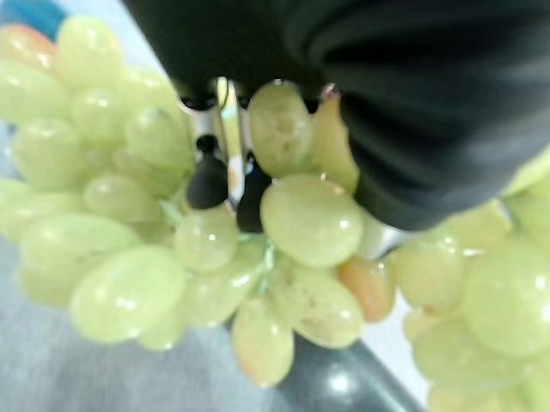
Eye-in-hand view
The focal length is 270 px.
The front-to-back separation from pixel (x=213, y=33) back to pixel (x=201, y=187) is 2.8 cm.
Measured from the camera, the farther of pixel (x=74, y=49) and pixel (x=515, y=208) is pixel (x=74, y=49).
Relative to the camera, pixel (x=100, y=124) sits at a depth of 10.2 cm.
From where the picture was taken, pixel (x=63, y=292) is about 8.4 cm away.
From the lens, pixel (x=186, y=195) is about 9.2 cm away.
